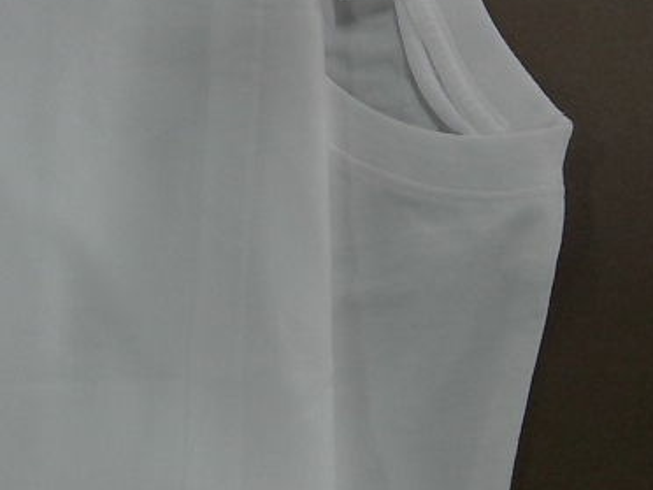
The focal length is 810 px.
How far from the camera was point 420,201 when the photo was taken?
0.967 feet

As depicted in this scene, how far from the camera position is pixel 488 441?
0.28 meters

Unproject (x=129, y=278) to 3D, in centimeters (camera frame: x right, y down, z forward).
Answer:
(-7.7, 1.3, 31.4)

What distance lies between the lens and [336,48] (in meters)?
0.31

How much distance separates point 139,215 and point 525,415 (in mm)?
161

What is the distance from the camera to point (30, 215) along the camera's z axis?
327 mm

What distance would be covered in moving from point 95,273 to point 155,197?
1.49 inches

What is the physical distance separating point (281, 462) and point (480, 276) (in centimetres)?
9.6

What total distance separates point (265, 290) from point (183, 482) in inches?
2.98

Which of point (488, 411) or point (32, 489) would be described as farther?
point (32, 489)

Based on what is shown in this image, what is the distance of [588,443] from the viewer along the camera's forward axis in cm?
27.3

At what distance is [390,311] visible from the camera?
0.953 ft

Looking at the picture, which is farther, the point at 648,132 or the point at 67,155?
the point at 67,155

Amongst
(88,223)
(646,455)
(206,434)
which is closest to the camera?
(646,455)

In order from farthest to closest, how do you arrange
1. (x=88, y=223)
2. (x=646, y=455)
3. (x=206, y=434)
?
1. (x=88, y=223)
2. (x=206, y=434)
3. (x=646, y=455)

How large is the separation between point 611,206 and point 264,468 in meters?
0.15

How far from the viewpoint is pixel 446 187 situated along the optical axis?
0.962ft

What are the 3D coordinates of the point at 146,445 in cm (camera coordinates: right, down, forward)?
(-6.7, 7.4, 30.2)

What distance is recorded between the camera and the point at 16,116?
33.6cm

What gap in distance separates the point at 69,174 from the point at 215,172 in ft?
0.21

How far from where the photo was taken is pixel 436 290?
0.946ft

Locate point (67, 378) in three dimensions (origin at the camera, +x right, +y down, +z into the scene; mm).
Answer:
(-100, 52, 312)

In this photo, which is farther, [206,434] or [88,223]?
[88,223]
